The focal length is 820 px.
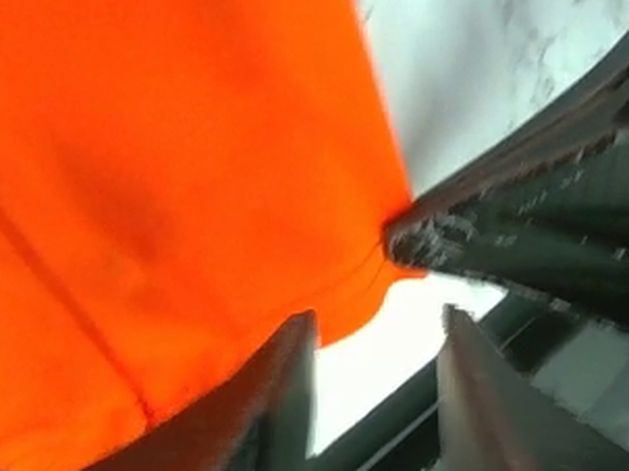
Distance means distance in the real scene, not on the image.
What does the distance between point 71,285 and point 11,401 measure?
0.027 meters

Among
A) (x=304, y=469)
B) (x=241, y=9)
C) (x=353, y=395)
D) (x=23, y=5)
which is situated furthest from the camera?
(x=353, y=395)

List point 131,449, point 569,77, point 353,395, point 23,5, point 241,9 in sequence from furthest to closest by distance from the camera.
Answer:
point 569,77 > point 353,395 > point 241,9 > point 23,5 > point 131,449

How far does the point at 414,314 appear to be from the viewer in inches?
9.94

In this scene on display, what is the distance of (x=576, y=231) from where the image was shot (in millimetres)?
198

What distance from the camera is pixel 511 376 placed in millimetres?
109

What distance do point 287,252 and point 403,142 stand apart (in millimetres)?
55

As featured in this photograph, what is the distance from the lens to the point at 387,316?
0.246 meters

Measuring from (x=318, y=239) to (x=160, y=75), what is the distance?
0.179ft

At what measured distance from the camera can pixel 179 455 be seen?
0.084 metres

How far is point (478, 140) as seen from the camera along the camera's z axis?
0.818 ft

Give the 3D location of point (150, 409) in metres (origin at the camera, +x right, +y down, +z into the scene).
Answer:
(-0.037, 0.040, 0.191)

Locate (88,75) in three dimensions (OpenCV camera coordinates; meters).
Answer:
(-0.046, -0.033, 0.172)

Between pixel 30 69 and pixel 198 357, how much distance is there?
0.076 meters

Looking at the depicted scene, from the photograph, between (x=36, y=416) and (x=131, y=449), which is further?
(x=36, y=416)

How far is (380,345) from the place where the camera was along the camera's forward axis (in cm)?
24.7

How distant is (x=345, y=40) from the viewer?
195 mm

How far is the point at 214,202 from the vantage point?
19.4cm

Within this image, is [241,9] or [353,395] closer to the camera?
[241,9]

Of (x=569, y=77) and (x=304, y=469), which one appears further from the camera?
(x=569, y=77)

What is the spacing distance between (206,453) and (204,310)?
4.49 inches

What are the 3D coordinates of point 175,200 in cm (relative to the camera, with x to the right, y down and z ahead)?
(-3.1, -0.8, 18.9)

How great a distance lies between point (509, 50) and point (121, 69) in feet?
0.416
